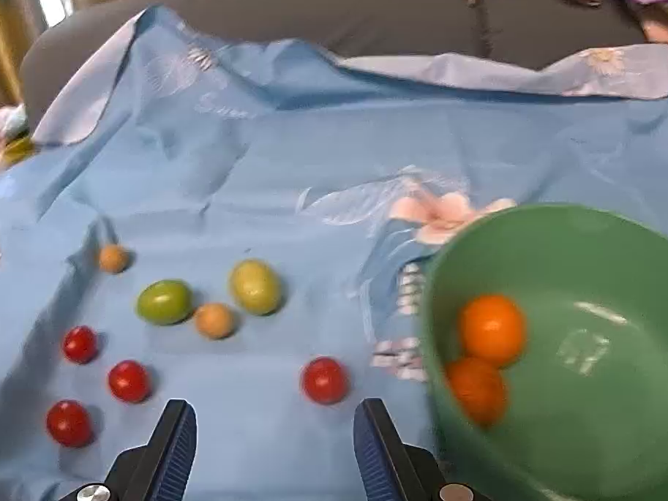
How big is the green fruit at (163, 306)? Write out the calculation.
True span: about 3.3 cm
Edge pixels: (163, 280), (163, 325)
Span in the image = 325 - 280 = 45 px
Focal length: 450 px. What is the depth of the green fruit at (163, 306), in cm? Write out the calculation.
Distance = focal length * true span / span in the image = 450 * 3.3 / 45 = 33.0 cm
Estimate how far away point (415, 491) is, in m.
0.078
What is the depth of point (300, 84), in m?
0.559
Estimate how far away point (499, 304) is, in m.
0.243
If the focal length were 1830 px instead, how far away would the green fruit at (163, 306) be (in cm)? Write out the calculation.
Distance = focal length * true span / span in the image = 1830 * 3.3 / 45 = 134.2 cm
